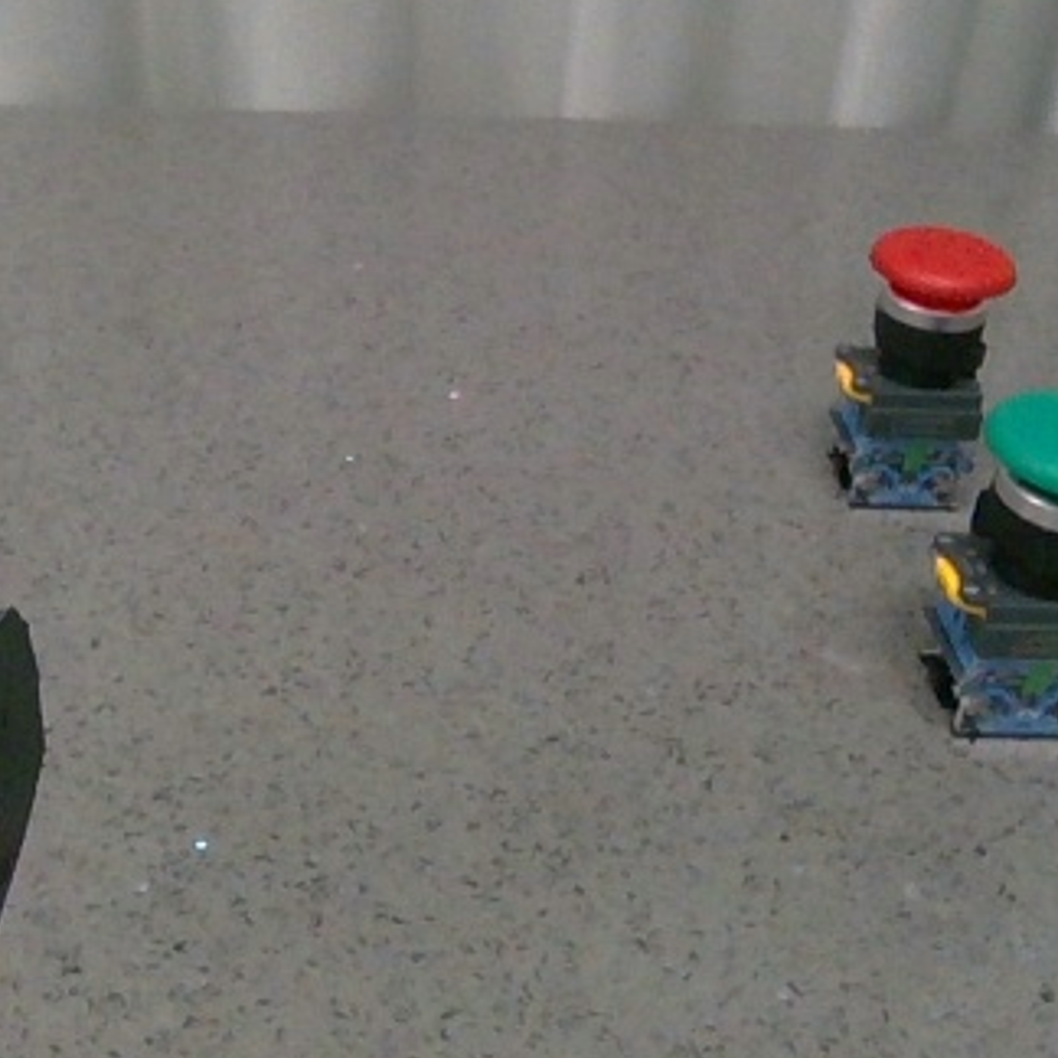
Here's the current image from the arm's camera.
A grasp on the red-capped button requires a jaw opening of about 3.6 centimetres.
